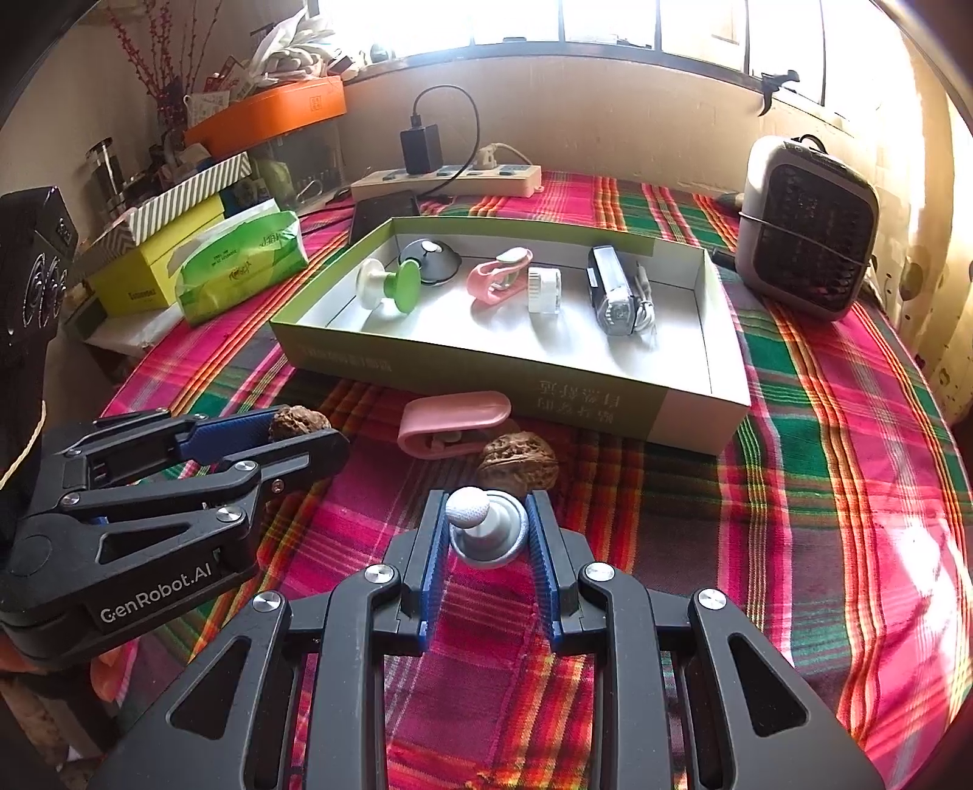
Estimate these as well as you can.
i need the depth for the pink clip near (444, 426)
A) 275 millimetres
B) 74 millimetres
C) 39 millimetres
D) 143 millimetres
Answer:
D) 143 millimetres
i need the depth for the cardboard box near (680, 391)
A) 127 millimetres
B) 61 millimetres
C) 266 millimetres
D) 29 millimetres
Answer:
A) 127 millimetres
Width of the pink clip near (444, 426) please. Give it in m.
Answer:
0.025 metres.
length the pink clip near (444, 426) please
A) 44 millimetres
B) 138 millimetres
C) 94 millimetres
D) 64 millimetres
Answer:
A) 44 millimetres
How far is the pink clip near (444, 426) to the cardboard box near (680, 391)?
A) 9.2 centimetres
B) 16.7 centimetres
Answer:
A) 9.2 centimetres
